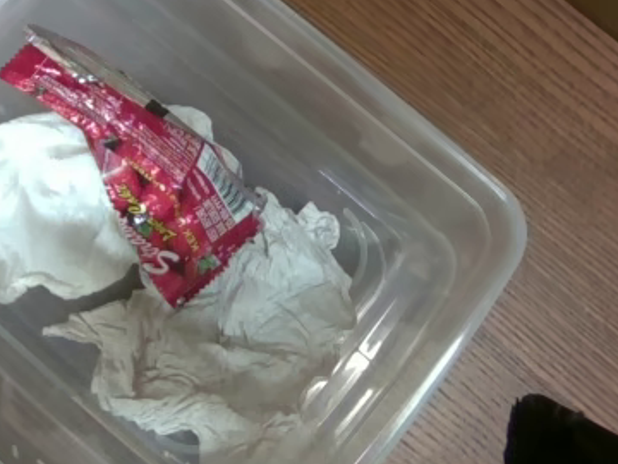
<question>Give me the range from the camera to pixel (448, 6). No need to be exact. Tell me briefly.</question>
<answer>Pixel (448, 6) sits about 308 mm away.</answer>
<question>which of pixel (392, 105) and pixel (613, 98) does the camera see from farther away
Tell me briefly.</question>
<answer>Looks like pixel (613, 98).</answer>
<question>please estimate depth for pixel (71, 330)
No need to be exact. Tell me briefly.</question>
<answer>Maybe 255 mm.</answer>
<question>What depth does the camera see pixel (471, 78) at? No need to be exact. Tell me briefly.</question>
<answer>306 mm.</answer>
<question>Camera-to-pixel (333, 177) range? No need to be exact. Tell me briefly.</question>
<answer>Close to 289 mm.</answer>
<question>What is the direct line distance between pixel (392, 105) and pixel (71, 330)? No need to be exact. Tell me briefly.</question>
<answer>179 mm or so.</answer>
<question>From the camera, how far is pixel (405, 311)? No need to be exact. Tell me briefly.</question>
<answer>It's roughly 289 mm from the lens.</answer>
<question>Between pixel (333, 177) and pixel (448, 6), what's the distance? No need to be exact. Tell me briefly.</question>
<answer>Estimated: 115 mm.</answer>
